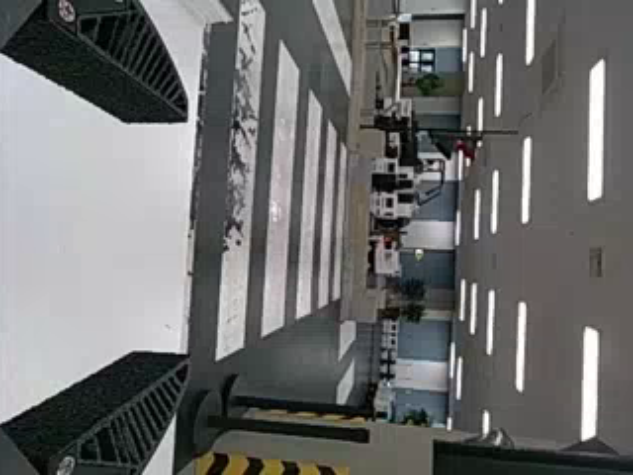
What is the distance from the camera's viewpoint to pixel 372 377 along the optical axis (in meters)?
12.45

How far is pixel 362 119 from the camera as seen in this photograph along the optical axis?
682.5 cm

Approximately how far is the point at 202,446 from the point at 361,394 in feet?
26.58

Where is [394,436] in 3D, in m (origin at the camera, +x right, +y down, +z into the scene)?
(0.479, 1.215, 2.590)

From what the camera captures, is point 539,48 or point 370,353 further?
point 370,353

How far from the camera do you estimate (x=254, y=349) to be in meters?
3.04

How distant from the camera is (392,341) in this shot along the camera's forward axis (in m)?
13.50

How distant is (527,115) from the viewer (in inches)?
240.11

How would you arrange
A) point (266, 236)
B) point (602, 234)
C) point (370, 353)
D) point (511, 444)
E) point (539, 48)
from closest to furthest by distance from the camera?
point (511, 444), point (266, 236), point (602, 234), point (539, 48), point (370, 353)

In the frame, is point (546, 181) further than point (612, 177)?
Yes

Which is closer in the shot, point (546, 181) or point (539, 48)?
point (546, 181)

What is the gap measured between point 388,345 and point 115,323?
13690 millimetres

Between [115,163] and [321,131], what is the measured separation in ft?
14.35

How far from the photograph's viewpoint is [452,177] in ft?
44.25

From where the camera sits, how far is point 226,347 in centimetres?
258.9

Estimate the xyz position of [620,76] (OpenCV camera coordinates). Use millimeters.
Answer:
(2509, -1336, 3336)

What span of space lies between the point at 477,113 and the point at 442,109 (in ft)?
9.98

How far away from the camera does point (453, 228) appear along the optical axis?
13.48 m

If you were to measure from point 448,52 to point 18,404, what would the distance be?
14.78m

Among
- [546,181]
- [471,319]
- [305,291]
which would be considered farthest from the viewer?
[471,319]

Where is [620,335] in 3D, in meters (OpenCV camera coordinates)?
(2.358, 0.763, 3.147)

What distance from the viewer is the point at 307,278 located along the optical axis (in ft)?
14.50

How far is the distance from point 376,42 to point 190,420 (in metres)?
6.32
